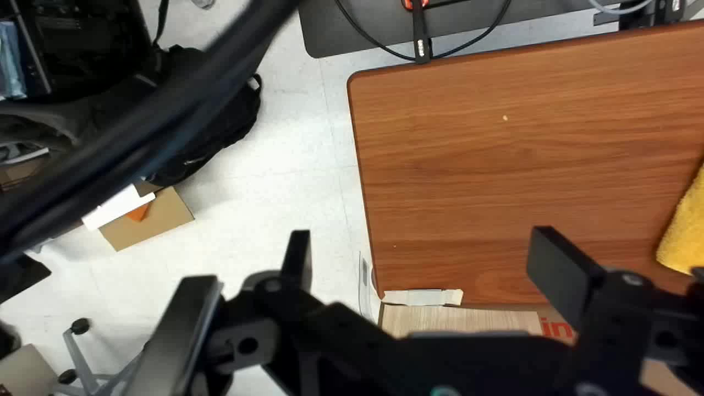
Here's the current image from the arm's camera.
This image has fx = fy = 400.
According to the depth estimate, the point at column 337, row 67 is 50.3 in from the camera.
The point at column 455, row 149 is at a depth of 21.1 in.
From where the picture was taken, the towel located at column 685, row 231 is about 19.3 in away.
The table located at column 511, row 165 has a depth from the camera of 20.7 in.
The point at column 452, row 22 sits 20.5 in from the camera.
